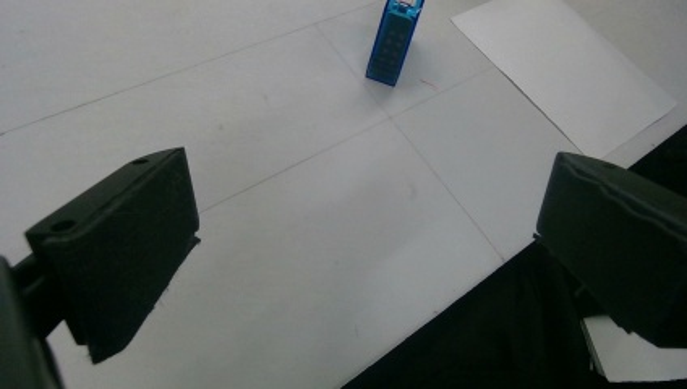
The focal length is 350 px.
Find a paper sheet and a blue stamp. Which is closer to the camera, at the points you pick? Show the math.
Paper sheet: pixel (561, 67), depth ~ 25.9 cm
Blue stamp: pixel (394, 42), depth ~ 20.3 cm
Compare the depths: 20.3 < 25.9
Closer to the camera: blue stamp
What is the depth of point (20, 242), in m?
0.16
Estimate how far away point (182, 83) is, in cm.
21.0
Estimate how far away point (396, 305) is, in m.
0.17
